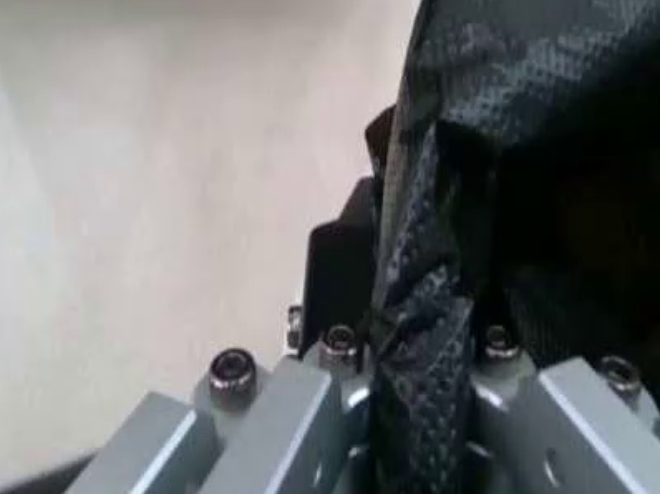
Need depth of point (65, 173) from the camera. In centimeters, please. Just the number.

39.2

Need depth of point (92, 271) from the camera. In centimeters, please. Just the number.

43.4

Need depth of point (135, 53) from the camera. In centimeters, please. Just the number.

37.2

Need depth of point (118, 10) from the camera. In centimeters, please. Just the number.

35.6

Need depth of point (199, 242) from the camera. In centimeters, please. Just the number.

46.1

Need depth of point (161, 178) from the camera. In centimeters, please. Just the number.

42.2

